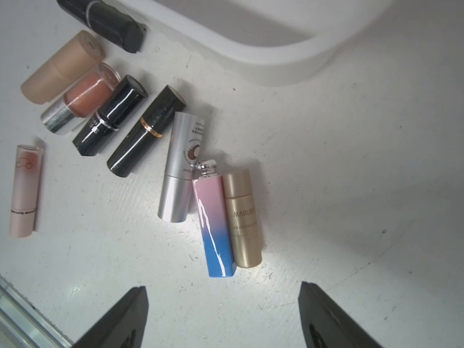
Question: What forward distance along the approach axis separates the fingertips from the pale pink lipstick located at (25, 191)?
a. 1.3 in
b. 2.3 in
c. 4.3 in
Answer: c. 4.3 in

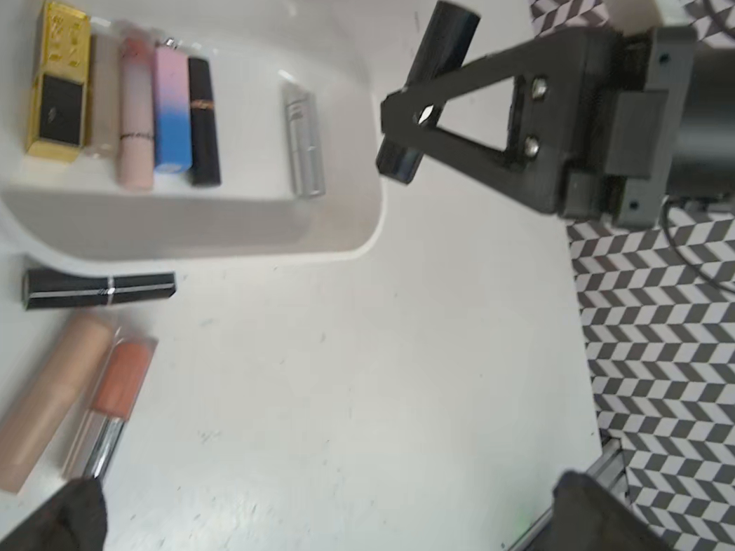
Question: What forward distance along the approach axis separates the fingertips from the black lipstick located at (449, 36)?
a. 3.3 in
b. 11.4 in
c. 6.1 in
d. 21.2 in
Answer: c. 6.1 in

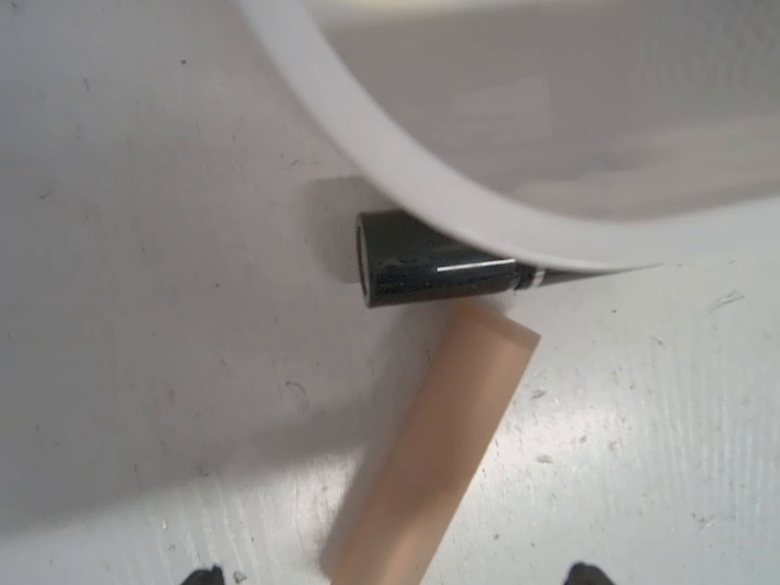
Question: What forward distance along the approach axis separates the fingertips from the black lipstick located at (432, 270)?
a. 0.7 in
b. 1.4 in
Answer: b. 1.4 in

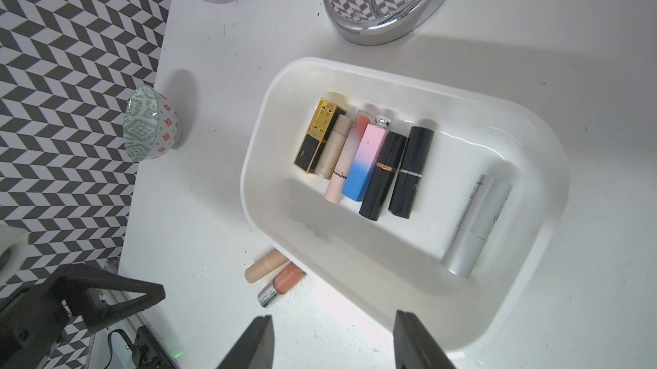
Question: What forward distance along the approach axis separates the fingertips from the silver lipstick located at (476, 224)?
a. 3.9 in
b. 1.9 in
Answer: a. 3.9 in

